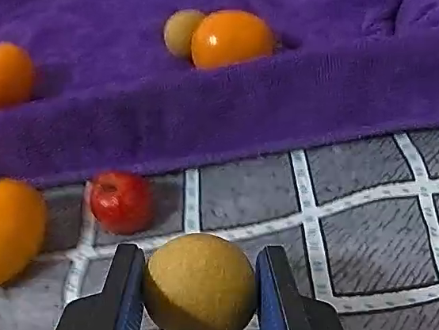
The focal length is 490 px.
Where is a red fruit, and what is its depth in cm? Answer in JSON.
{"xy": [122, 200], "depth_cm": 17.1}
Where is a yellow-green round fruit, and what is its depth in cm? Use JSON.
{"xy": [200, 286], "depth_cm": 10.5}
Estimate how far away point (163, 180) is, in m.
0.194
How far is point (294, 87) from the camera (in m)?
0.176
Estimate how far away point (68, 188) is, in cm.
20.2
